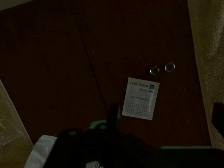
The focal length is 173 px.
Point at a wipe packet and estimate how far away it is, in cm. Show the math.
Location: (140, 99)
Opposite edges: (137, 117), (144, 79)
Span in the image = sqrt((144 - 137)**2 + (117 - 79)**2) = 39 px
Real span ~ 8.1 cm
Distance from the camera = focal length * real span / span in the image = 173 * 8.1 / 39 = 35.9 cm
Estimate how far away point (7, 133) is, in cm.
34.6
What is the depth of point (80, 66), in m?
0.346
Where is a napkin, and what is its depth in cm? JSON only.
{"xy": [40, 151], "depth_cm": 34.4}
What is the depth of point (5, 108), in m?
0.345
